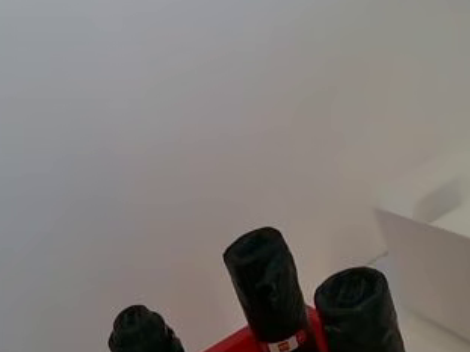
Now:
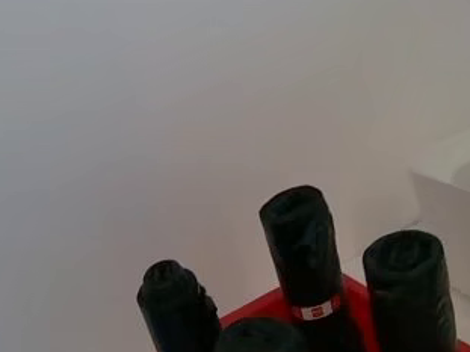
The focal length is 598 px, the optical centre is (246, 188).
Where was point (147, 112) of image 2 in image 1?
[117, 162]
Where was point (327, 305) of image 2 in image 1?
[292, 340]
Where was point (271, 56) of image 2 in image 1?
[234, 103]
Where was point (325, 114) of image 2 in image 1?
[290, 153]
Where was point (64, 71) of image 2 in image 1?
[36, 128]
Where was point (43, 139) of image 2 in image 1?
[18, 193]
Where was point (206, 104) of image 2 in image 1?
[174, 152]
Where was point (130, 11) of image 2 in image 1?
[97, 68]
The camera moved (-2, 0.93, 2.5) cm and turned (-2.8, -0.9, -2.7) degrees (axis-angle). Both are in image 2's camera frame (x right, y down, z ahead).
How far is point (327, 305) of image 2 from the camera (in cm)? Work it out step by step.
Same point in image 1: (292, 340)
Lens distortion: small
Corrected for the turn = (292, 340) rotated by (2.8, 0.9, 2.7) degrees = (294, 312)
Shift in x = 294 − 327 = -33 px
Pixels from centre = 294 − 246 = 48 px
Depth = (focal length × move right − pixels from centre × move ahead) / shift = (598 × (-2) − 48 × 2.5) / (-33) = (-1196 − 120) / (-33) = -1316 / (-33) = 39.9 cm
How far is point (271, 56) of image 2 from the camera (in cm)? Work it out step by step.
Same point in image 1: (234, 103)
Lens distortion: small
Corrected for the turn = (234, 103) rotated by (2.8, 0.9, 2.7) degrees = (248, 73)
Shift in x = 248 − 271 = -23 px
Pixels from centre = 248 − 246 = 2 px
Depth = (focal length × move right − pixels from centre × move ahead) / shift = (598 × (-2) − 2 × 2.5) / (-23) = (-1196 − 5) / (-23) = -1201 / (-23) = 52.2 cm
